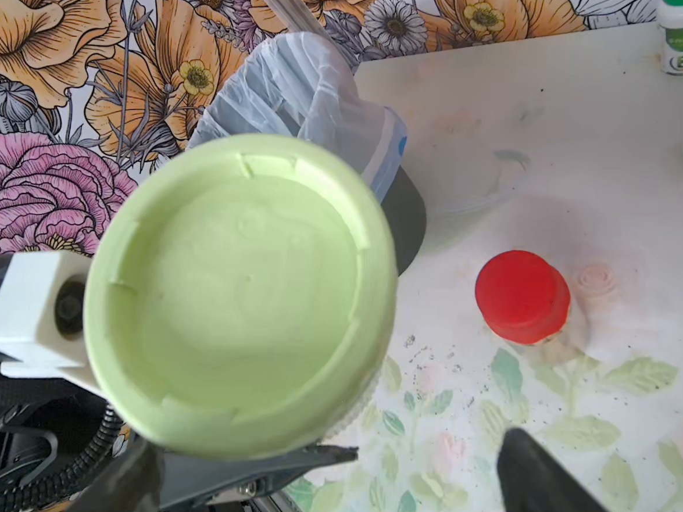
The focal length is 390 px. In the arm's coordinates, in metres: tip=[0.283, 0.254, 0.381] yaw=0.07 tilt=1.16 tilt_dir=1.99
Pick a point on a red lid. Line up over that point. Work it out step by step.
Red lid: at (522, 291)
Where the gripper would land: (334, 446)
Error right in the picture ≈ 0.006 m
Error up in the picture ≈ 0.124 m
Picture right, in the arm's axes = (cos(yaw), sin(yaw)) = (cos(0.07), sin(0.07)) = (0.998, 0.070)
Picture up, in the arm's axes = (-sin(yaw), cos(yaw)) = (-0.070, 0.998)
Move = error right * picture right + error up * picture up = 0.006 * (0.998, 0.070) + 0.124 * (-0.070, 0.998) = (-0.003, 0.124) m
New position = tip + move = (0.283, 0.254) + (-0.003, 0.124) = (0.280, 0.378) m
Distance to move = sqrt((-0.003)^2 + 0.124^2) = 0.124 m
Lined up to begin with (within 0.02 m)? 0.124 >= 0.02, so no
